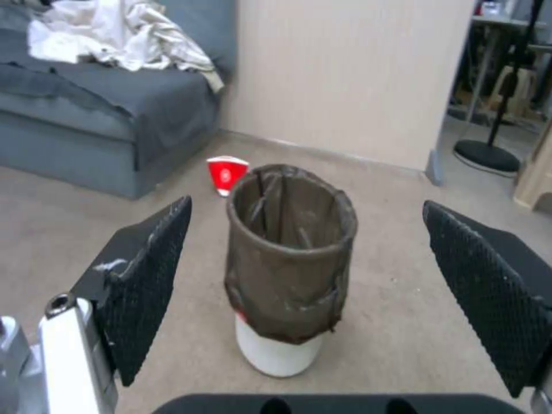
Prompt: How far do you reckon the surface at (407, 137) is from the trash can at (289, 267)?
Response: approx 130.5 centimeters

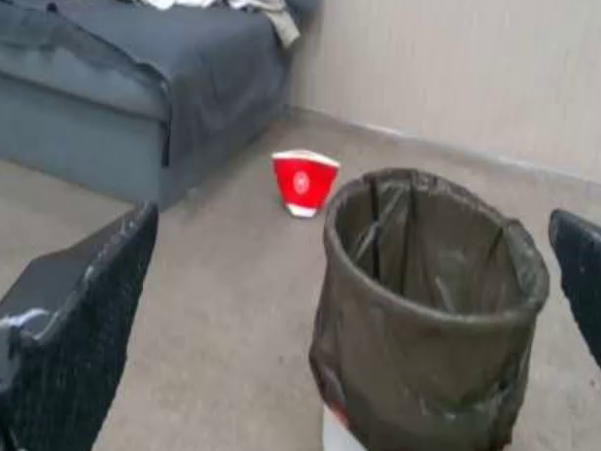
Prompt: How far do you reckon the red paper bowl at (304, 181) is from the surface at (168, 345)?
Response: approx 47.3 centimeters

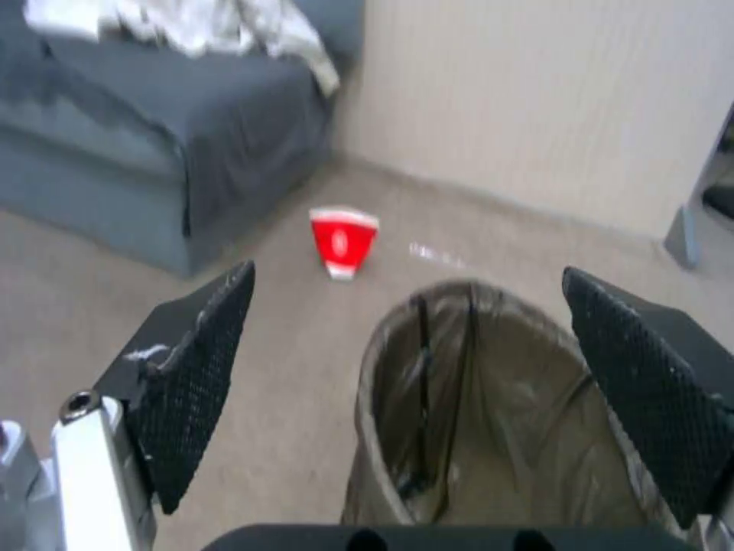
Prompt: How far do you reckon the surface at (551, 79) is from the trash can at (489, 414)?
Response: approx 100.2 centimeters

